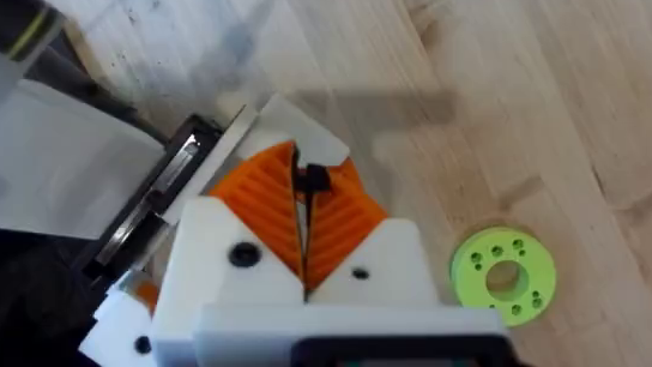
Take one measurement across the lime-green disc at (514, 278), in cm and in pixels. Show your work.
Physical size ≈ 9.2 cm
Endpoints: (455, 252), (553, 295)
Size in the image = √((553 − 455)² + (295 − 252)²) = 107 px
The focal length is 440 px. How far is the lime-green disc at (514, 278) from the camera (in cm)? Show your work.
Depth = focal length × physical size / size in the image = 440 × 9.2 / 107 = 37.8 cm
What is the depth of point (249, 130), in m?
0.23
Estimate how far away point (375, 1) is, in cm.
39.1
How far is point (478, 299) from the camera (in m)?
0.39
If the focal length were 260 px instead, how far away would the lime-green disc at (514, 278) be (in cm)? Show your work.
Depth = focal length × physical size / size in the image = 260 × 9.2 / 107 = 22.4 cm
